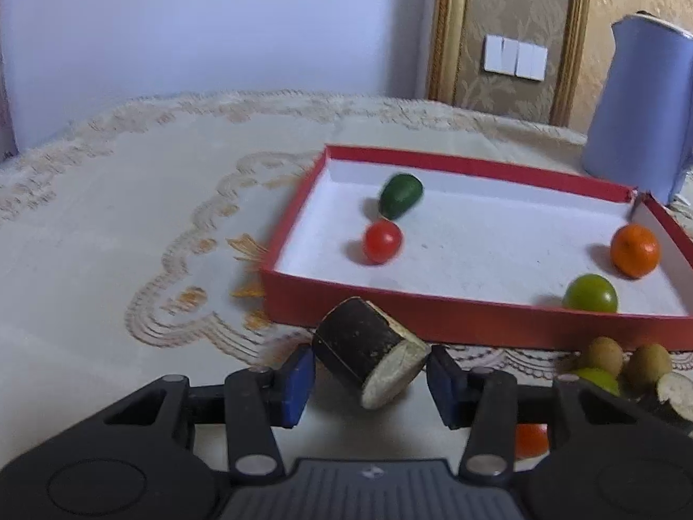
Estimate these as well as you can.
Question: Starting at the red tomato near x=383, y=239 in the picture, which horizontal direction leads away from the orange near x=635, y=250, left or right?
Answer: left

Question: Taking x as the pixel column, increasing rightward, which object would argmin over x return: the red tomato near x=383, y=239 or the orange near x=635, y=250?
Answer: the red tomato

